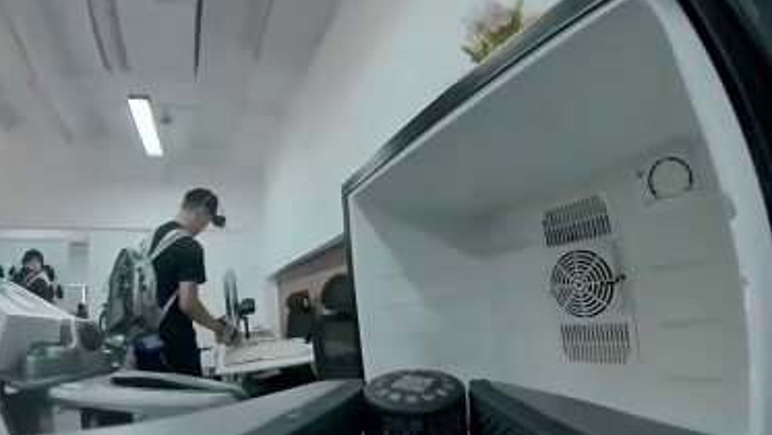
Question: Depth of the fan grille at x=582, y=282 from the viewer?
Answer: approximately 35.3 centimeters

Question: How wide is the fan grille at x=582, y=282, for grasping purposes?
Answer: approximately 8.4 centimeters

